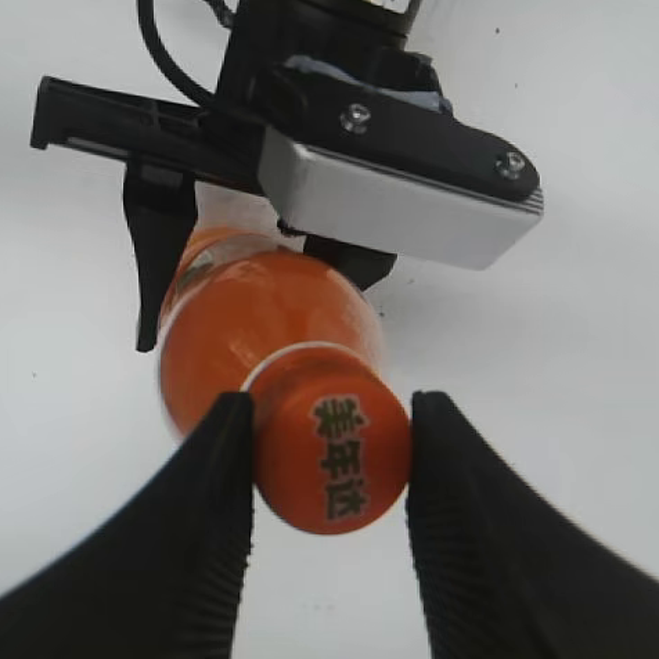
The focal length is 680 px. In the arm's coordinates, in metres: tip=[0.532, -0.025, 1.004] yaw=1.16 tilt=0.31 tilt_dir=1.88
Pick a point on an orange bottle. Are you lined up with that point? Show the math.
Orange bottle: at (262, 320)
Spot straight below the gripper: (334, 444)
Gap right in the image: about -0.001 m
Gap up in the image: about 0.006 m
Image right, in the arm's axes = (cos(yaw), sin(yaw)) = (cos(1.16), sin(1.16)) = (0.399, 0.917)
Image up, in the arm's axes = (-sin(yaw), cos(yaw)) = (-0.917, 0.399)
Move = gap right * image right + gap up * image up = -0.001 * (0.399, 0.917) + 0.006 * (-0.917, 0.399) = (-0.006, 0.001) m
New position = tip + move = (0.532, -0.025) + (-0.006, 0.001) = (0.526, -0.024) m
Distance to move = sqrt((-0.006)^2 + 0.001^2) = 0.006 m
Lined up (within 0.02 m)? 0.006 < 0.02, so yes
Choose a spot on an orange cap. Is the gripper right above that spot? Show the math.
Orange cap: at (332, 434)
Spot straight below the gripper: (334, 444)
Gap right in the image: about 0.000 m
Gap up in the image: about 0.002 m
Image right, in the arm's axes = (cos(yaw), sin(yaw)) = (cos(1.16), sin(1.16)) = (0.399, 0.917)
Image up, in the arm's axes = (-sin(yaw), cos(yaw)) = (-0.917, 0.399)
Move = gap right * image right + gap up * image up = 0.000 * (0.399, 0.917) + 0.002 * (-0.917, 0.399) = (-0.002, 0.001) m
New position = tip + move = (0.532, -0.025) + (-0.002, 0.001) = (0.530, -0.024) m
Distance to move = sqrt((-0.002)^2 + 0.001^2) = 0.002 m
Lined up (within 0.02 m)? 0.002 < 0.02, so yes
